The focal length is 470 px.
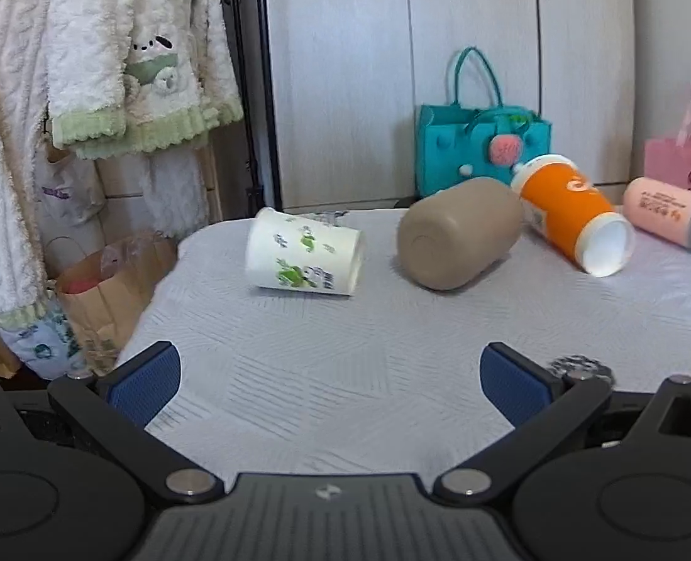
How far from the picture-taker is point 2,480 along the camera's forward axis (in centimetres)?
5.1

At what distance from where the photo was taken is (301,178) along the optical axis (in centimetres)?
110.4

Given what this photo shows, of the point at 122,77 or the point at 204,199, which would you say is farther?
the point at 204,199

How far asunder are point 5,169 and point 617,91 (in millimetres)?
1492

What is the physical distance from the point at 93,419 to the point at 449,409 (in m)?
0.208

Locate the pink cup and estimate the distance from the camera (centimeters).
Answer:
(668, 213), 41.7 centimeters

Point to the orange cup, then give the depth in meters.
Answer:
[574, 220], 0.380 meters

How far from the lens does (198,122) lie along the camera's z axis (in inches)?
29.70

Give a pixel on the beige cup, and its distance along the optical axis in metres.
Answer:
(455, 240), 0.341 metres

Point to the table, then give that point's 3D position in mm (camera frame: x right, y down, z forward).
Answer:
(382, 370), at (23, 56, 287)

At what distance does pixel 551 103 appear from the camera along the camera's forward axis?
108.3 cm

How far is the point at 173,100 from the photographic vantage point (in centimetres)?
71.1

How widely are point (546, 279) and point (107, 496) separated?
38.9 cm

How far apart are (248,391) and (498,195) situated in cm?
25.7

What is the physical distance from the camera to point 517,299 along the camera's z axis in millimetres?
354

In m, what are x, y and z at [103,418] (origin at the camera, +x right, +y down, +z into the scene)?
(-0.044, 0.026, 0.076)

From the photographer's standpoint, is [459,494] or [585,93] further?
[585,93]

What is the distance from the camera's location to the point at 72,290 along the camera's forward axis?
97.5cm

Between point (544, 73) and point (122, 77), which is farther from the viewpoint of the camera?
point (544, 73)

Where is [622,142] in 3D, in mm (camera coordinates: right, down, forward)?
(819, -383, 1159)

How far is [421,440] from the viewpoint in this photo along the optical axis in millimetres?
229
